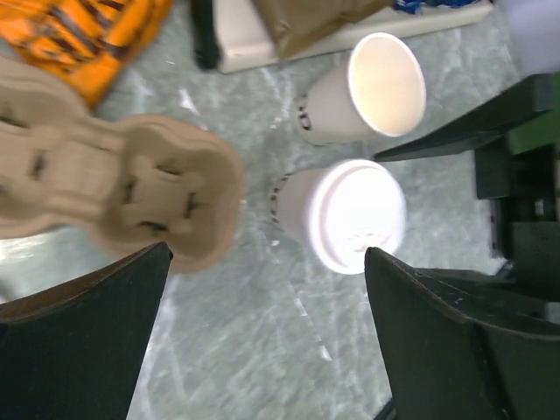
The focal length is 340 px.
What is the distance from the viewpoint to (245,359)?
335 mm

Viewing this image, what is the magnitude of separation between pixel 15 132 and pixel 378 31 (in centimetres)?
38.3

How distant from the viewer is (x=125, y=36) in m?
0.25

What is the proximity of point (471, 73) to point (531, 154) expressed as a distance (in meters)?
0.40

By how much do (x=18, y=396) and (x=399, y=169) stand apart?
444mm

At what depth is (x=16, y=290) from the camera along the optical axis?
251 mm

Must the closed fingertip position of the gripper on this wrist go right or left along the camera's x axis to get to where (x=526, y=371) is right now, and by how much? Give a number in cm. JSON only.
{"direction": "right", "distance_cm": 4.5}

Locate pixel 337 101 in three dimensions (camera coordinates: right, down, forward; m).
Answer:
(0.049, -0.092, 0.287)

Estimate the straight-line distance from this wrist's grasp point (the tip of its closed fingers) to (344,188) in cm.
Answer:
12.2

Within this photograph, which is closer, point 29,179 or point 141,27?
point 29,179

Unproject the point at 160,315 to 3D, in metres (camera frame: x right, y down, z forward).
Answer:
(-0.104, 0.091, 0.299)

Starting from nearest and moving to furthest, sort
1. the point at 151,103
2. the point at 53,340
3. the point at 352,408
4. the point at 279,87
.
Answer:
the point at 53,340
the point at 151,103
the point at 279,87
the point at 352,408

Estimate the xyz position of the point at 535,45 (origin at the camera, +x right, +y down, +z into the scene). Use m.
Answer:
(0.460, -0.299, 0.609)

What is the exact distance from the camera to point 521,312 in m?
0.19

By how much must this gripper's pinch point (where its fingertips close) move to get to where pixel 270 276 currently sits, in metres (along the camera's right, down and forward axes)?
(-0.002, 0.048, 0.203)

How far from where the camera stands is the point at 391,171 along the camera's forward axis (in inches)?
17.34

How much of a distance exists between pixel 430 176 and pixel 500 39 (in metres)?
0.31

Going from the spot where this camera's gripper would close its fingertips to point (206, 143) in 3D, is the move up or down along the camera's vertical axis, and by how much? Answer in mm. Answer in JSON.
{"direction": "up", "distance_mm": 68}

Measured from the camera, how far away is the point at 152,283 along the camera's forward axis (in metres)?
0.13

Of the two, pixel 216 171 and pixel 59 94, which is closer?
pixel 59 94

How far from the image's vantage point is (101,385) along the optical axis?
9.4 centimetres

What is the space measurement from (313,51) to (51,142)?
0.885 feet

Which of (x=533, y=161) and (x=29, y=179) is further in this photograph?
(x=29, y=179)

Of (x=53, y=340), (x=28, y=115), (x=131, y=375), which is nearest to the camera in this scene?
(x=53, y=340)

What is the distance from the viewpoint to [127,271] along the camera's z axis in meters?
0.11

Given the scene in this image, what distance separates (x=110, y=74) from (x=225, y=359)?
0.870 ft

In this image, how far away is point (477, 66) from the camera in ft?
1.78
